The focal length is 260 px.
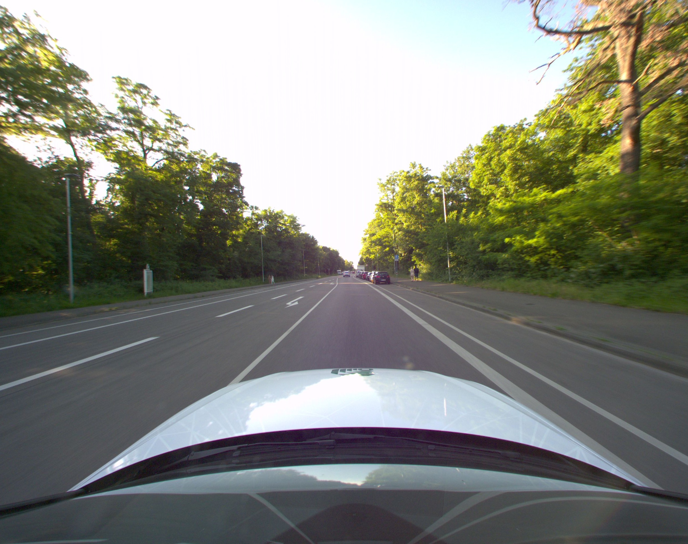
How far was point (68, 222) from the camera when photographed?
16856 millimetres

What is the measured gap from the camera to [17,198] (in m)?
14.2

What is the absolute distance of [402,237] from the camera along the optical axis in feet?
127

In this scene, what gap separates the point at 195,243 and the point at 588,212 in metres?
40.0

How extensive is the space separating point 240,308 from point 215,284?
80.1ft

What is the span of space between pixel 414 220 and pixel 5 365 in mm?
35674

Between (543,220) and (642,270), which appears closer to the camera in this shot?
(642,270)

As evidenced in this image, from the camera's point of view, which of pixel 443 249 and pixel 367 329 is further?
pixel 443 249

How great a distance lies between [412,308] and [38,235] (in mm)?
19027

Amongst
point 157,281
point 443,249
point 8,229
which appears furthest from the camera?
point 157,281

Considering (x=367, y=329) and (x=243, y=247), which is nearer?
(x=367, y=329)

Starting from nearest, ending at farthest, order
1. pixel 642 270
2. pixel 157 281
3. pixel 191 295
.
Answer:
pixel 642 270
pixel 191 295
pixel 157 281

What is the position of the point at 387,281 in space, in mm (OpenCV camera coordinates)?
(4397, 1290, 29393)

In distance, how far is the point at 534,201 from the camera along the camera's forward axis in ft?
52.0

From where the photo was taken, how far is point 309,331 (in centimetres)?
659

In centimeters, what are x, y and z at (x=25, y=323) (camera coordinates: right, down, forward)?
(-1395, 226, 1110)

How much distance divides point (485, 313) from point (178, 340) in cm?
930

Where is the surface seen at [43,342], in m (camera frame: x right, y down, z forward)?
(-8.20, 1.91, 6.92)

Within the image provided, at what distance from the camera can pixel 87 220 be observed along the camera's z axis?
818 inches

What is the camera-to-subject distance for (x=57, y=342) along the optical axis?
687 cm

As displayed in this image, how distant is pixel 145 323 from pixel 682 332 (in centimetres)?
1426

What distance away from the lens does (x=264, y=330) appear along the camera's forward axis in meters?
6.92

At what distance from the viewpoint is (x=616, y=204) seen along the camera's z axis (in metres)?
9.58
